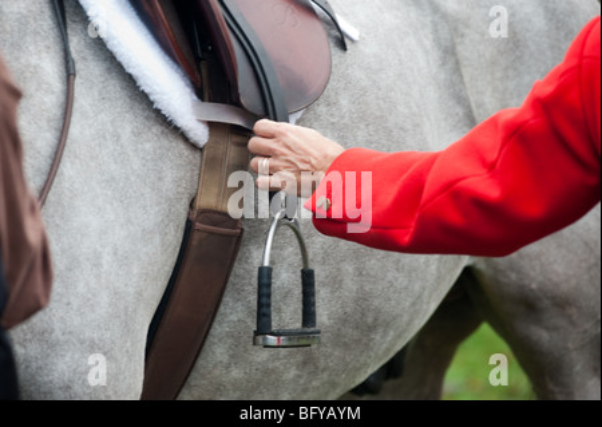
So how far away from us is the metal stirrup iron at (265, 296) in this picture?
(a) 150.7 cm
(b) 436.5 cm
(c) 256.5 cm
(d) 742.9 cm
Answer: a
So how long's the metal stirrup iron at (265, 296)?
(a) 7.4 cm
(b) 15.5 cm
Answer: b
